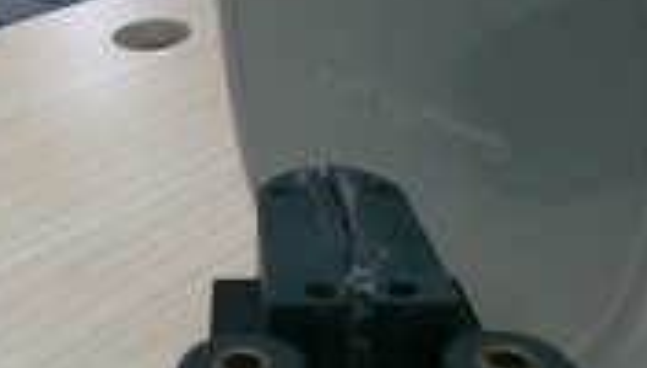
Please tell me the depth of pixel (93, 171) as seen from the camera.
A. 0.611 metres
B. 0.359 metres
B
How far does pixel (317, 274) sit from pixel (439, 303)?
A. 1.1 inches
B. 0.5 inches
B
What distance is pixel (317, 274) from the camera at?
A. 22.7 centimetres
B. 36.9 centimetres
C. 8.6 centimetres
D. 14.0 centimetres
C
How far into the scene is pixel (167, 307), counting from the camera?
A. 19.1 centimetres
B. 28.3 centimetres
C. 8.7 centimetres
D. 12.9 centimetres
B
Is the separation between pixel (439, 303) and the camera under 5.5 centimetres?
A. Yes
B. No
B
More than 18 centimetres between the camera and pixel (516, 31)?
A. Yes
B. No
B
